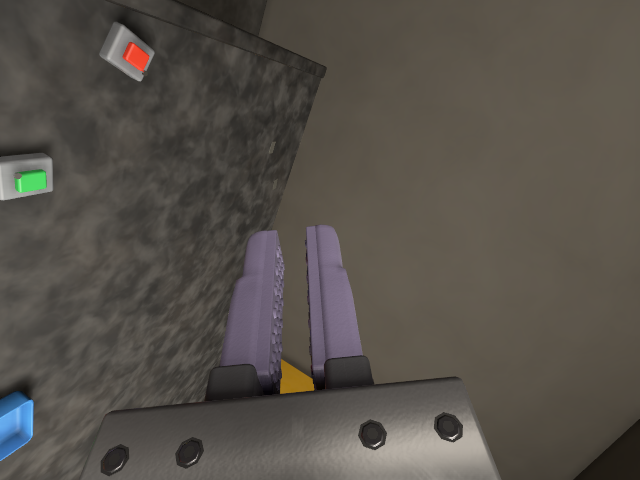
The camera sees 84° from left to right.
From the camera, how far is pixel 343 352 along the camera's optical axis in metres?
0.08

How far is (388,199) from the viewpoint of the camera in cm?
173.2

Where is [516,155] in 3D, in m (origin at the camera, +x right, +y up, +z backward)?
(0.818, 0.352, -1.474)

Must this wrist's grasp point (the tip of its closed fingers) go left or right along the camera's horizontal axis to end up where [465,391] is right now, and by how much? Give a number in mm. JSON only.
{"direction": "right", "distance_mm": 36}

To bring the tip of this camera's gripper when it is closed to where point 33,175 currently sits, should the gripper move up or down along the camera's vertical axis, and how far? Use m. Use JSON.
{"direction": "up", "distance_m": 0.065}

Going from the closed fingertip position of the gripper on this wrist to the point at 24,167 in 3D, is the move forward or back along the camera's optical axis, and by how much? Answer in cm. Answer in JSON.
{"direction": "forward", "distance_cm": 21.4}

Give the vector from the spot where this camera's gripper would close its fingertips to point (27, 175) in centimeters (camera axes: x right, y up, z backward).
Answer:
(-27.4, 6.4, -21.3)

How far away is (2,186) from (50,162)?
0.155 feet

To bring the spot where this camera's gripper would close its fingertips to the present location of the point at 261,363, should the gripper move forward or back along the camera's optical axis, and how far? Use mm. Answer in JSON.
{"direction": "back", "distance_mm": 45}

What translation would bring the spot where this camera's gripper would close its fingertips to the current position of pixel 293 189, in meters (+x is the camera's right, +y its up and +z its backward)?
(-0.134, 0.276, -1.789)

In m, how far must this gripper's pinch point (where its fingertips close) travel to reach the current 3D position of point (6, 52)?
0.35

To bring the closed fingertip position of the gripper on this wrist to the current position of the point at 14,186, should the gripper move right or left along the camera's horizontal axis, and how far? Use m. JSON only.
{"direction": "left", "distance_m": 0.288}

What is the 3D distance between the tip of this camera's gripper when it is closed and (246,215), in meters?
0.73

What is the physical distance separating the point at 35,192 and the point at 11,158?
0.131 feet

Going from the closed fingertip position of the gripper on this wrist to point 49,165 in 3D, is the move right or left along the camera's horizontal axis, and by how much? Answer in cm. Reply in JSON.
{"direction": "left", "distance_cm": 26.9}

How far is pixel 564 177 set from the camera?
56.28 inches

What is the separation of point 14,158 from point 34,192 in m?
0.04

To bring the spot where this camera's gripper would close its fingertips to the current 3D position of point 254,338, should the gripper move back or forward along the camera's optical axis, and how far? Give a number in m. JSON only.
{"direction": "back", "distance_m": 0.041}

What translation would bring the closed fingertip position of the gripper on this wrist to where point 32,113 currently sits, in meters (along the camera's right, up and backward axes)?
(-0.270, 0.125, -0.213)

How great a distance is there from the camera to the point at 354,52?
1.61m
